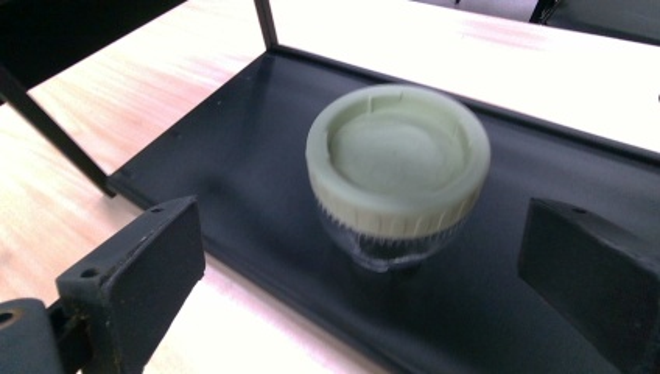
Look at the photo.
Give me the range from the camera to the jar at column 397, row 176. In centimeters, please. No need to be exact.
15 cm or so.
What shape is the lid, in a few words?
round, like a disc
Distance of pixel column 375, row 271 from the lens, in centimeters? No need to be exact.
19 cm from the camera.
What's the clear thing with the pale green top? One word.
jar
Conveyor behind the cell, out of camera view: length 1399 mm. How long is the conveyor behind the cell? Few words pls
1399 mm
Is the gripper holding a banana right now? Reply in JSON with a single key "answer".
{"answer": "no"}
